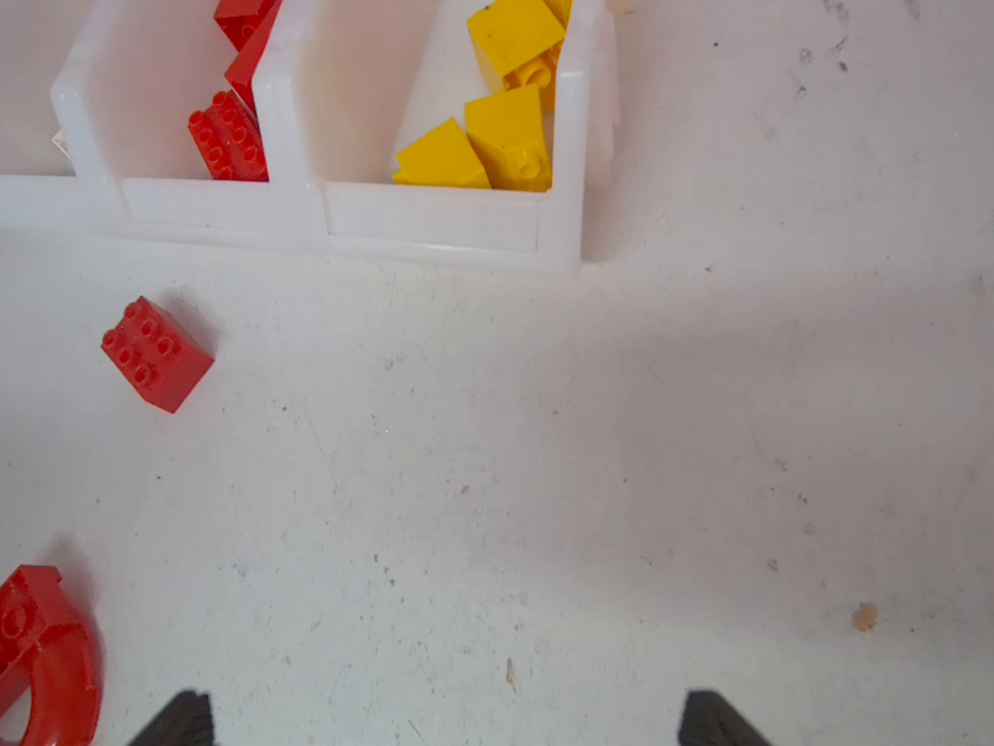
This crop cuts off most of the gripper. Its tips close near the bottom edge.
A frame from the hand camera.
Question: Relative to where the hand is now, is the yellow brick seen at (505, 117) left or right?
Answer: right

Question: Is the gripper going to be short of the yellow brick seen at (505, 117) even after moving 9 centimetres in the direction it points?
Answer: yes

